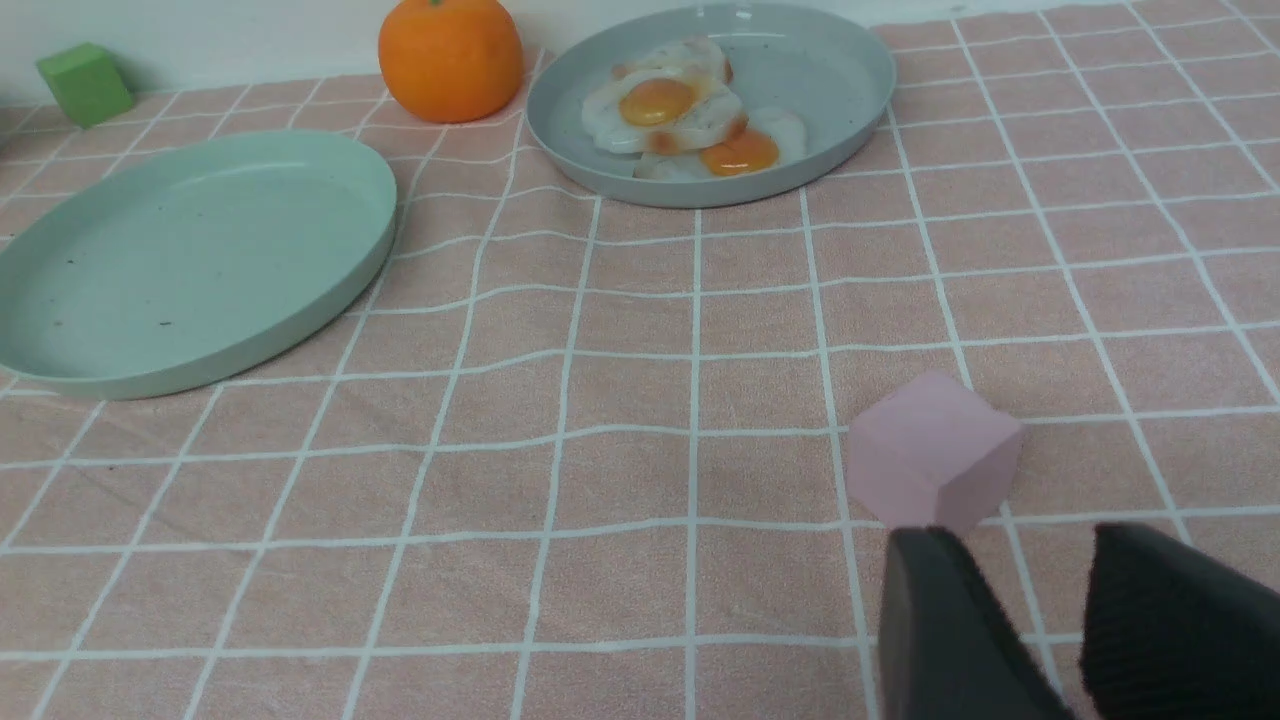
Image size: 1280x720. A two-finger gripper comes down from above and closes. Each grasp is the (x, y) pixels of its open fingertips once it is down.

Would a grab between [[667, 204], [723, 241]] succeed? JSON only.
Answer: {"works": false, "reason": "finger_hits_object"}

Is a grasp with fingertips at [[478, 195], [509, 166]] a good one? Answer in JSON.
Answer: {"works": false, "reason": "misses"}

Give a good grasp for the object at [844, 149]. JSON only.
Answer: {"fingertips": [[687, 173], [704, 241]]}

